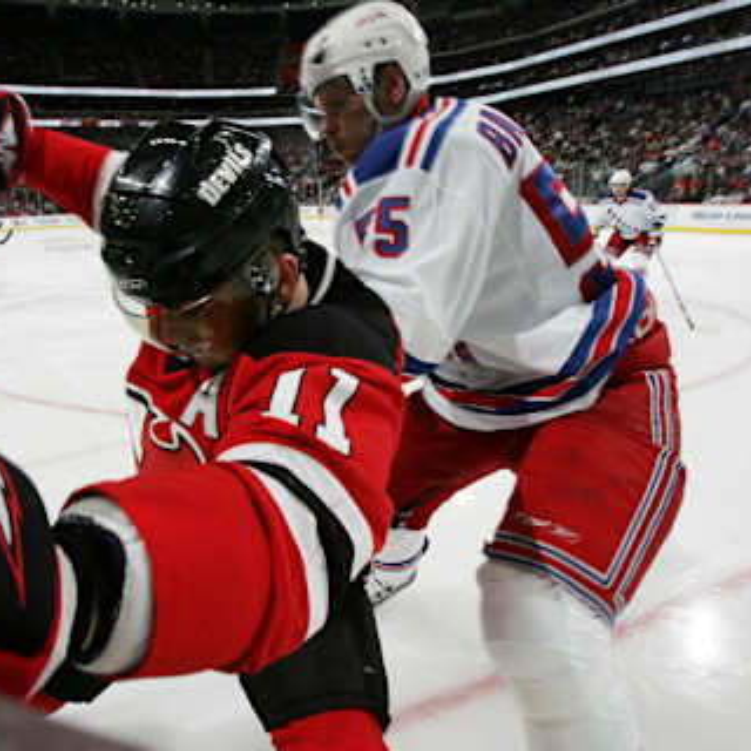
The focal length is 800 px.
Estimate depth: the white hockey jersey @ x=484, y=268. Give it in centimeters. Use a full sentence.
The white hockey jersey @ x=484, y=268 lies at roughly 135.1 cm from the camera.
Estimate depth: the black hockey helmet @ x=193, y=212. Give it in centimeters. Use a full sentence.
The black hockey helmet @ x=193, y=212 lies at roughly 101.3 cm from the camera.
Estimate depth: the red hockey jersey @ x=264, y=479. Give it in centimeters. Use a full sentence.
The red hockey jersey @ x=264, y=479 lies at roughly 78.9 cm from the camera.
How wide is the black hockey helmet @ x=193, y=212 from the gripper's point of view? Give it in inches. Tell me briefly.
The black hockey helmet @ x=193, y=212 is roughly 9.9 in across.
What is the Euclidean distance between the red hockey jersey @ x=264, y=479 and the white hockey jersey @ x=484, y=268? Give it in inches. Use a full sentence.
Measured in 3D, the distance from the red hockey jersey @ x=264, y=479 to the white hockey jersey @ x=484, y=268 is 28.2 in.
